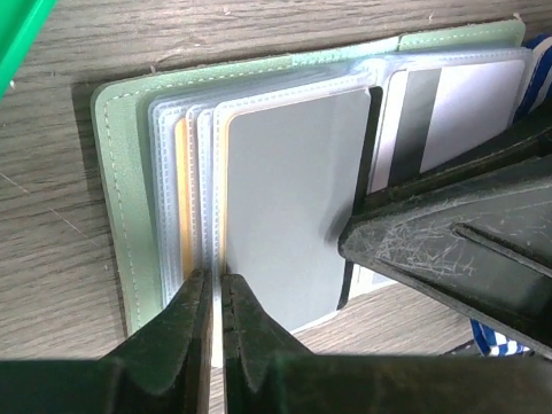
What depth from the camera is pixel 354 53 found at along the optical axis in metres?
0.158

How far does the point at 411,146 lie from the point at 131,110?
9.9 centimetres

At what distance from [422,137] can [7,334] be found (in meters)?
0.147

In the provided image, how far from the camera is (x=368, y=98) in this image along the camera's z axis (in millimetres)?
157

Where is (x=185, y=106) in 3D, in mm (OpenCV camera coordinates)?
(-23, -25, 124)

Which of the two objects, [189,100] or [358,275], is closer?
[189,100]

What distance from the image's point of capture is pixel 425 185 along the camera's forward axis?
174 mm

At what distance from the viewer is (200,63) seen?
0.131 meters

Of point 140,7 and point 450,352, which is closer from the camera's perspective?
point 140,7

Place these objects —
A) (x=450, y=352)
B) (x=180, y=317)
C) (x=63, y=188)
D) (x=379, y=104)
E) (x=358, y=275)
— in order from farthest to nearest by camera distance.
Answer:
(x=450, y=352)
(x=358, y=275)
(x=379, y=104)
(x=63, y=188)
(x=180, y=317)

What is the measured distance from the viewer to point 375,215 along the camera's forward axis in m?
0.162

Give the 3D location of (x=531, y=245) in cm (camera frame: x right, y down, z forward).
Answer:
(8.0, 1.2, 16.5)

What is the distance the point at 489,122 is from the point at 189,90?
0.392ft

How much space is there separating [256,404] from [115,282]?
0.372 feet

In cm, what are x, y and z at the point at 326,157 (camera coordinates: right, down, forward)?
(1.5, -1.5, 15.6)

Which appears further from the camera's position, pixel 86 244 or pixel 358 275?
pixel 358 275

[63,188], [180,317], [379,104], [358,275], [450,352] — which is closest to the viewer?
[180,317]

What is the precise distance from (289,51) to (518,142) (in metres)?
0.087

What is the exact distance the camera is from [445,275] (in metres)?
0.169

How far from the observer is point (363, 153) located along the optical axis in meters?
0.165

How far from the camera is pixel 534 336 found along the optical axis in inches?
6.68

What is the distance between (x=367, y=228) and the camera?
16.1 cm

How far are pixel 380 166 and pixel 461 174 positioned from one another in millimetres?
27
